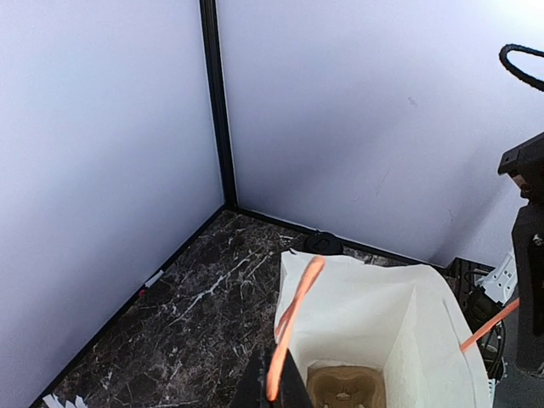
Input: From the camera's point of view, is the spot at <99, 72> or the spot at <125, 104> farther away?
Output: The spot at <125, 104>.
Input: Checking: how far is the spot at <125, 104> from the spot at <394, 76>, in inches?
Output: Around 22.2 inches.
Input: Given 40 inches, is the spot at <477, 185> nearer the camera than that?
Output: Yes.
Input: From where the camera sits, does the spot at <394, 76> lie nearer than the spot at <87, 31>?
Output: No.
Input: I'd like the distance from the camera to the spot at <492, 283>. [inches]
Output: Around 15.9 inches.
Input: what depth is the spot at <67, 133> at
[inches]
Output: Around 17.0 inches.
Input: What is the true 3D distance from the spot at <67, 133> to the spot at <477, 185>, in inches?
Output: Around 34.0 inches.
